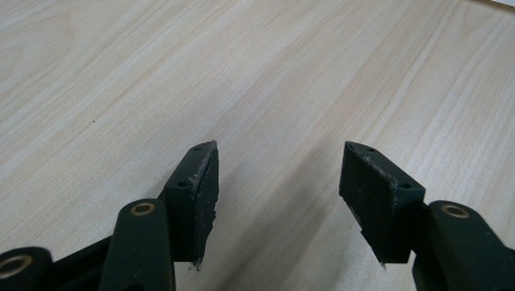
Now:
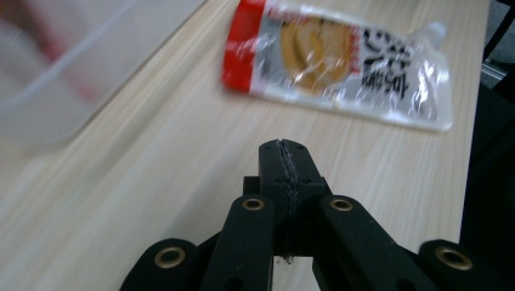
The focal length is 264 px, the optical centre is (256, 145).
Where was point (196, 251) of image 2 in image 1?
on the gripper
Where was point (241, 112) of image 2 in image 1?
out of view
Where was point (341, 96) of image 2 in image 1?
out of view
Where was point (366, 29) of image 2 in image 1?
out of view
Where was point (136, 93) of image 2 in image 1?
out of view
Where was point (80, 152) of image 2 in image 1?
out of view
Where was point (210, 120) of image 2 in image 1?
out of view
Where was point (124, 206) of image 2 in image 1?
[229, 31]
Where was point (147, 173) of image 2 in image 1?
[251, 11]
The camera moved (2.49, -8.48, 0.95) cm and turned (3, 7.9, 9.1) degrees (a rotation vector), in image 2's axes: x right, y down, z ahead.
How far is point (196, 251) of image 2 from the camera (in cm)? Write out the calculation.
In image 1: it moves with the camera, so can't triangulate
Estimated depth ≈ 5.5 cm
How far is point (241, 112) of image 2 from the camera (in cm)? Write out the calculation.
In image 1: out of view, so can't triangulate
Estimated depth ≈ 17.2 cm
